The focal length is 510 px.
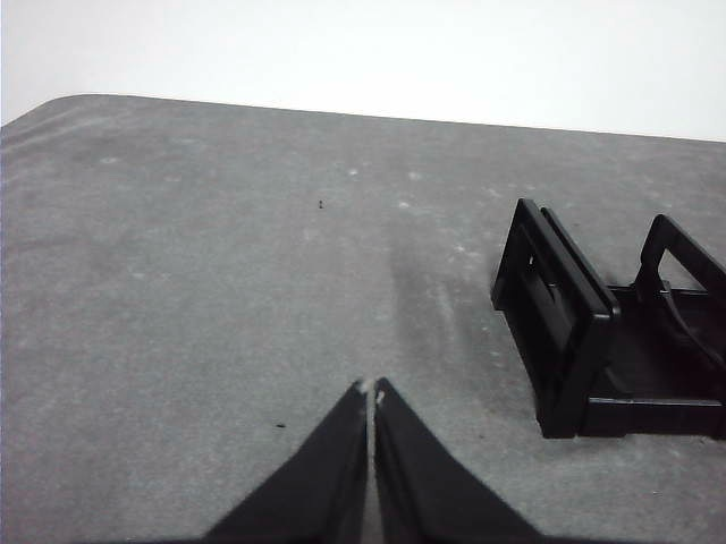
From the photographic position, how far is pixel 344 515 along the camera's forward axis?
3.37 inches

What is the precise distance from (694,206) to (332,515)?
0.58 metres

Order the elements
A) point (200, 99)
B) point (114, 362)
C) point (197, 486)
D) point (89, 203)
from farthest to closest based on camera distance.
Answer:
point (200, 99) → point (89, 203) → point (114, 362) → point (197, 486)

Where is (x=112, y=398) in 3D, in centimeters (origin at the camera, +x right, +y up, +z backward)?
(-13.2, -6.4, -26.4)

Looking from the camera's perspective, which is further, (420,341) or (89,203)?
(89,203)

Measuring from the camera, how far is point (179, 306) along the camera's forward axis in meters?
0.33

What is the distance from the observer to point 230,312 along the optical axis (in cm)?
32.9

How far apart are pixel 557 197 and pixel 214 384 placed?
0.39 meters

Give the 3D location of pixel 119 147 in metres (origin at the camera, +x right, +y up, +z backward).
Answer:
(-0.264, 0.131, -0.542)

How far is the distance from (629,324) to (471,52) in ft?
1.50

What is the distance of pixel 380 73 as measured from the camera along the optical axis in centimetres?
68.0

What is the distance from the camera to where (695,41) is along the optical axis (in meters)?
0.66

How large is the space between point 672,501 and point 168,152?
0.52 metres

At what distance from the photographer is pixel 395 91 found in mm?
693

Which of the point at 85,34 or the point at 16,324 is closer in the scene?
the point at 16,324

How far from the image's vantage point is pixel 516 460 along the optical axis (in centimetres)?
25.2

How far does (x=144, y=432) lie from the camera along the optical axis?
248mm

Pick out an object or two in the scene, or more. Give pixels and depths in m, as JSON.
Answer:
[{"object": "rack", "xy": [568, 329], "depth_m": 0.260}]
